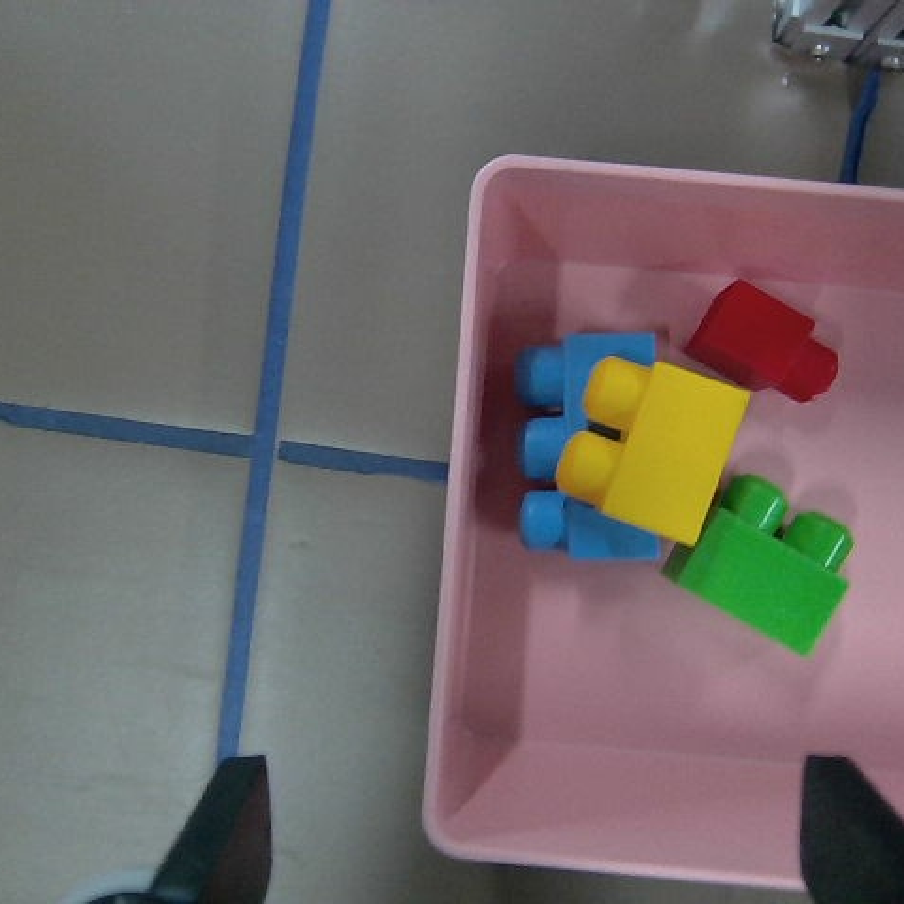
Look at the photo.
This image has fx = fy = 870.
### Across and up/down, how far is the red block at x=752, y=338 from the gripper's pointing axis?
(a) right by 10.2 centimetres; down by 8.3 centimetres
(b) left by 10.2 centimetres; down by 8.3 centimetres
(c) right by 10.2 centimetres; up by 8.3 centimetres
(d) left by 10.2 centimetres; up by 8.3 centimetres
(c)

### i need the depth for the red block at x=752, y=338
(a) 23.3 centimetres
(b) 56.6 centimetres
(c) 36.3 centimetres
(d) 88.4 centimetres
(c)

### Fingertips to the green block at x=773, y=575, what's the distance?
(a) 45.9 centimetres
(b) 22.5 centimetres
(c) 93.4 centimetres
(b)

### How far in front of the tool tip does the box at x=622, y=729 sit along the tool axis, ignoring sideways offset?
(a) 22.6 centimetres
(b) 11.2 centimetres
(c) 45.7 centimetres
(a)

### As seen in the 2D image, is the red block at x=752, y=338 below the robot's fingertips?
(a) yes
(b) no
(b)

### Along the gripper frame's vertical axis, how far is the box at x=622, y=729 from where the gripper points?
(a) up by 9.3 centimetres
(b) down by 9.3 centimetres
(b)

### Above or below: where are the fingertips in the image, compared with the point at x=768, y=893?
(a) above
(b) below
(a)

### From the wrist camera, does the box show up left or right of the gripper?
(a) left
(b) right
(b)

